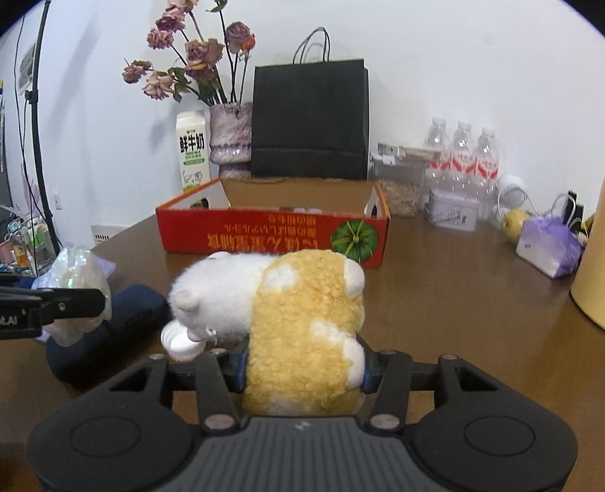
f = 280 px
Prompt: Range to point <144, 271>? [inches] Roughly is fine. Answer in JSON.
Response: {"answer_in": 14}

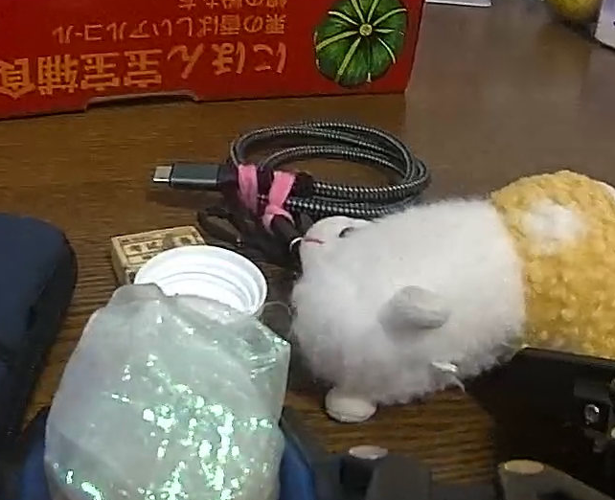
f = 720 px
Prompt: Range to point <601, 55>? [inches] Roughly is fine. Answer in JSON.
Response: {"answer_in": 23}

